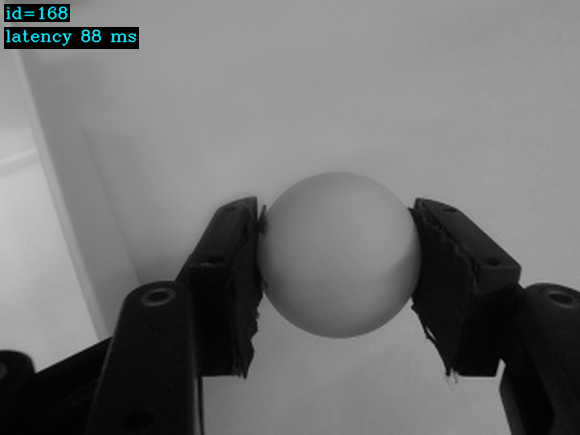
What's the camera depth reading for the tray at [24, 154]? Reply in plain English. About 23.6 cm from the camera.
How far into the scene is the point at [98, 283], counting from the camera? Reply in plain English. Roughly 12.2 cm.
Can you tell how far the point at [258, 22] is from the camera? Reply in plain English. 29.3 cm, roughly.
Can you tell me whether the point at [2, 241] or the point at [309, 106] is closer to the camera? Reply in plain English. The point at [2, 241], by the look of it.
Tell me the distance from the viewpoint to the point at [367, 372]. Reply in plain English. The depth is 19.6 cm.
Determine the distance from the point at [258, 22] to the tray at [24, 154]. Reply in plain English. About 18.1 cm, straight-line.
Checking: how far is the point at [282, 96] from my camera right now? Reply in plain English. It's 26.5 cm away.
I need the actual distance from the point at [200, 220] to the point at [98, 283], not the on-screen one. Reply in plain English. 10.6 cm or so.
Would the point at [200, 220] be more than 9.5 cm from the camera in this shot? Yes
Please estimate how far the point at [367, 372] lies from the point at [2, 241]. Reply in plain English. Around 20.5 cm.
